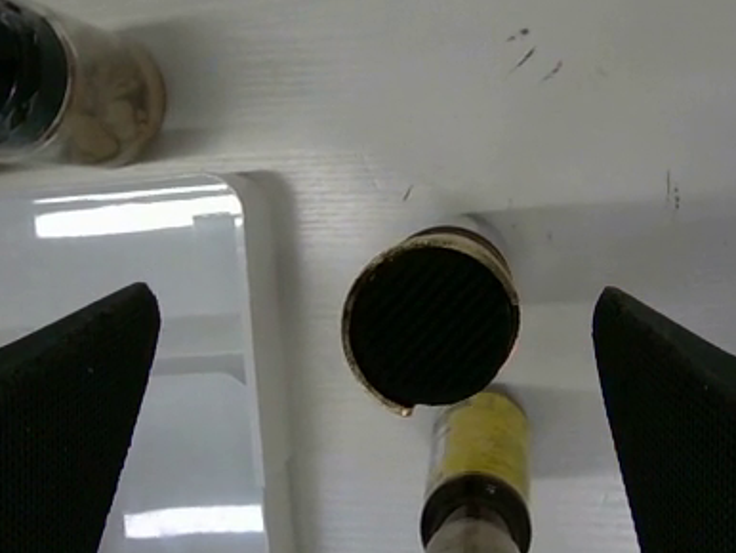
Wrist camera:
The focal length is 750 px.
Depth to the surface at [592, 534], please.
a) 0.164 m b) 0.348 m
b

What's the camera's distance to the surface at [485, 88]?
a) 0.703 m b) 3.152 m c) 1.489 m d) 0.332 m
d

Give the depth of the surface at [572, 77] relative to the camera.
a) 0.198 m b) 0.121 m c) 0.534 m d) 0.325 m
d

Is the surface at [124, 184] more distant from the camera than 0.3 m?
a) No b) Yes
b

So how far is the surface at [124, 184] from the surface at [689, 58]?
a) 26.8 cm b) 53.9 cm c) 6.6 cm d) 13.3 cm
a

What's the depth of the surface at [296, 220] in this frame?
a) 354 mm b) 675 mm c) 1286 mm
a

